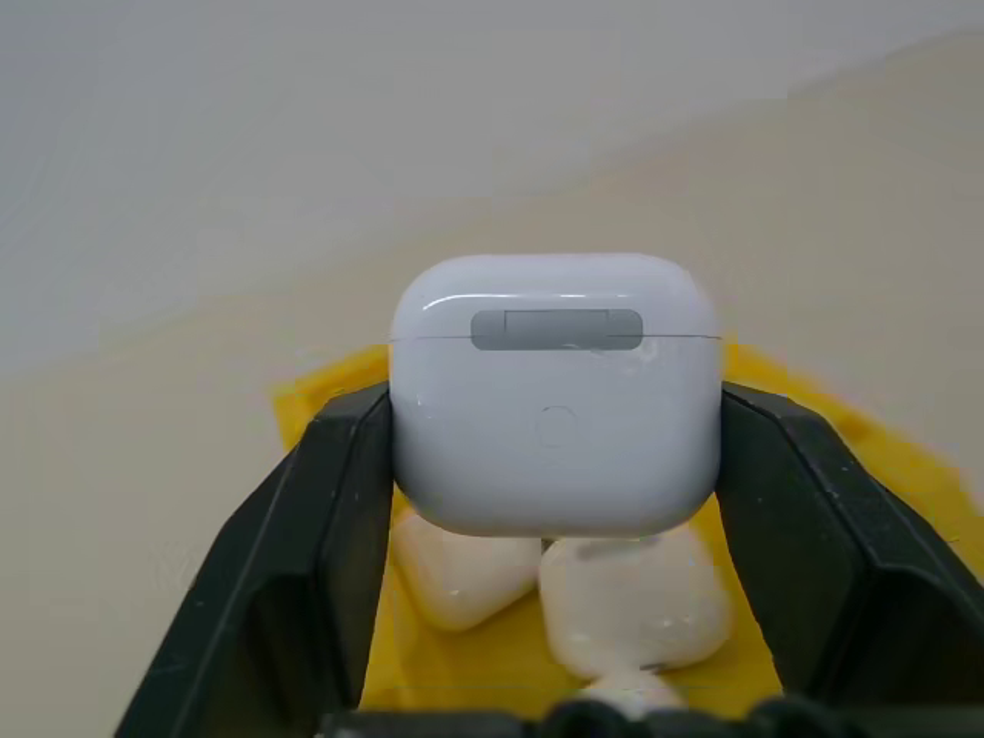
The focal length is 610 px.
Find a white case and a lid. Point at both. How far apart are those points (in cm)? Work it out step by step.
White case: at (555, 380), depth ≈ 8.6 cm
Lid: at (609, 300), depth ≈ 8.6 cm
Difference across the image ≈ 1.4 cm
Depth difference = 8.6 − 8.6 = 0.0 cm
Total distance = √(difference across the image² + depth difference²) = √(1.4² + 0.0²) = 1.4 cm
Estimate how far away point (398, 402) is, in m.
0.090
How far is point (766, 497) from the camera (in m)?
0.075
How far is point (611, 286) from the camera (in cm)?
8.7
